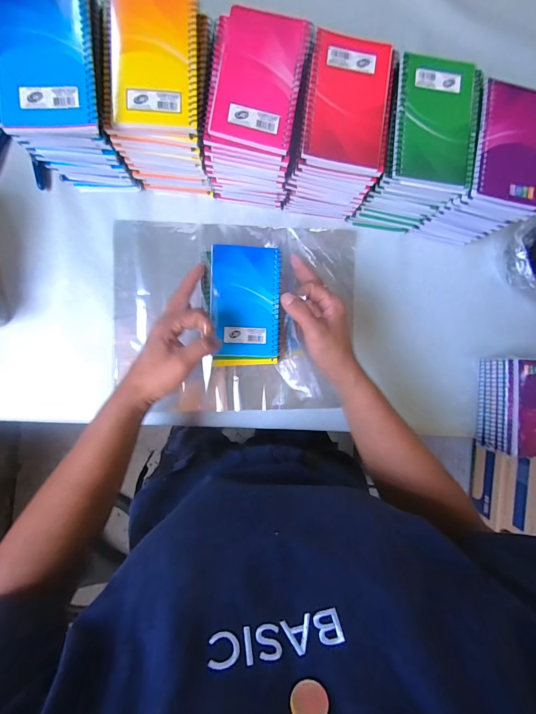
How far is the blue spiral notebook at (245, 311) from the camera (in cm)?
38.1
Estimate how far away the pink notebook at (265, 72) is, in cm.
31.8
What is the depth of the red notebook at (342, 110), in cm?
32.6
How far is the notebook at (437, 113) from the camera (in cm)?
33.8
